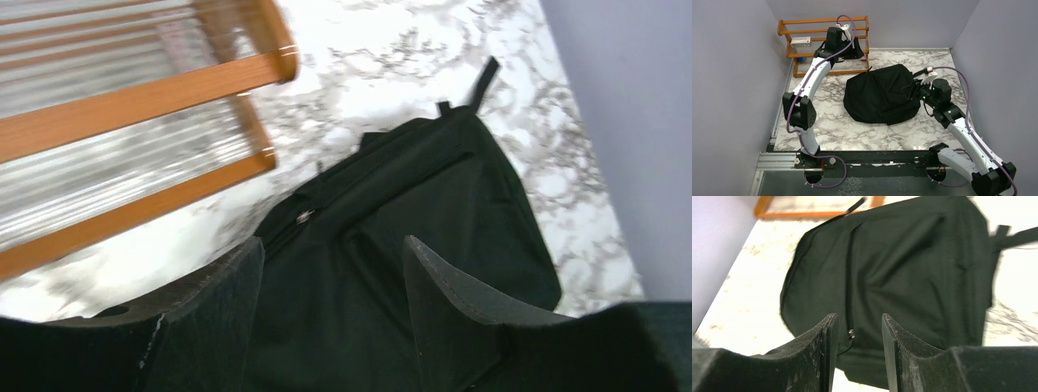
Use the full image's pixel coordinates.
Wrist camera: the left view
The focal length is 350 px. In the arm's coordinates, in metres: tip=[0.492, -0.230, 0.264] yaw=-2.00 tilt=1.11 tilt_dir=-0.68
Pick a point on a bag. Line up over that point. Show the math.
Bag: at (424, 188)
Spot straight below the gripper: (236, 255)
Gap right in the picture ≈ 0.155 m
Gap up in the picture ≈ 0.063 m
Picture right, in the arm's axes = (cos(yaw), sin(yaw)) = (cos(-2.00), sin(-2.00)) = (-0.416, -0.909)
Picture up, in the arm's axes = (-sin(yaw), cos(yaw)) = (0.909, -0.416)
Move = gap right × picture right + gap up × picture up = 0.155 × (-0.416, -0.909) + 0.063 × (0.909, -0.416) = (-0.007, -0.167) m
New position = tip + move = (0.492, -0.230) + (-0.007, -0.167) = (0.485, -0.397) m
Length of the move = √((-0.007)² + (-0.167)²) = 0.167 m
Lined up already (within 0.02 m)? 0.167 ≥ 0.02, so no
